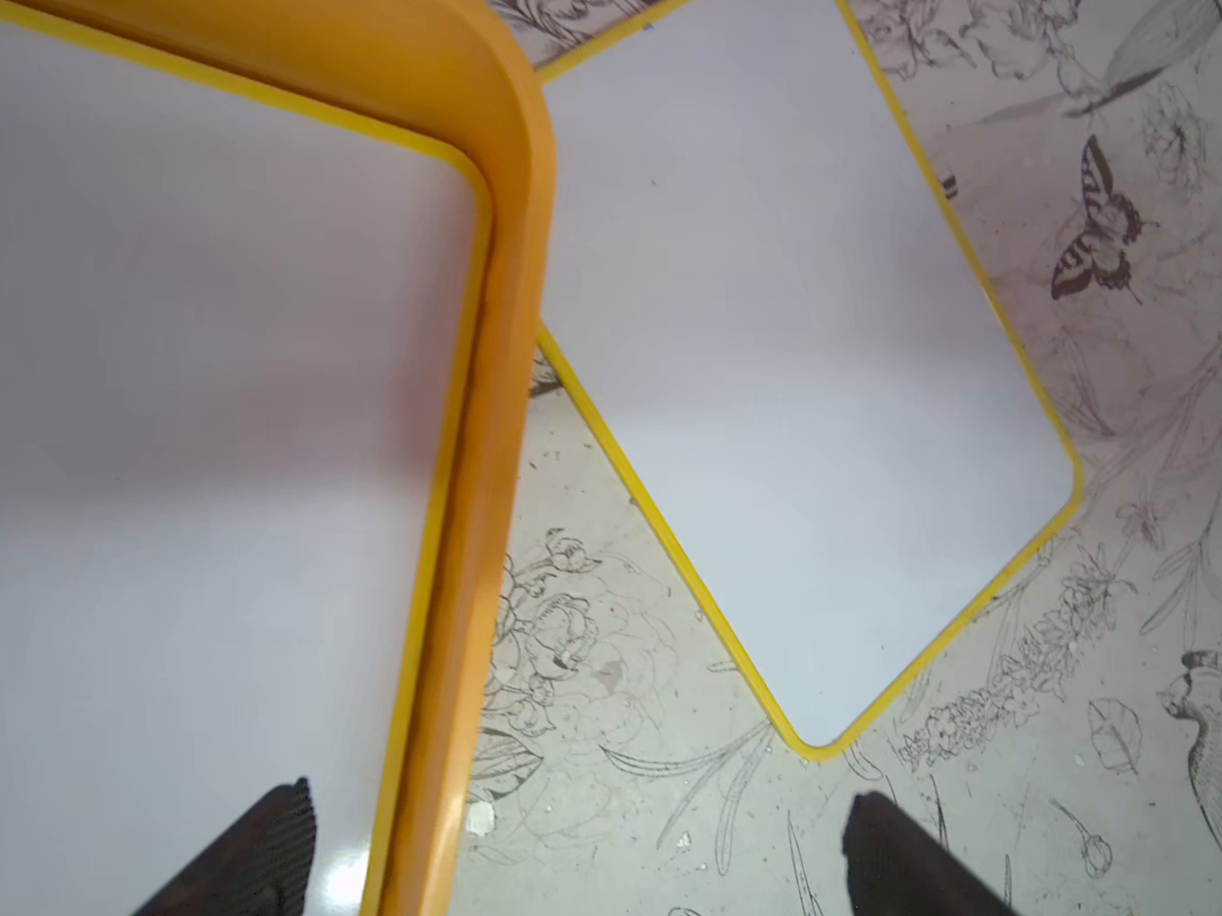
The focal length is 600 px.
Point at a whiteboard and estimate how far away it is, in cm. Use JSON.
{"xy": [786, 346], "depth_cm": 27.5}
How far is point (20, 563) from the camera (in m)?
0.195
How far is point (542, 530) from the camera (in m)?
0.244
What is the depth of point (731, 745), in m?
0.263
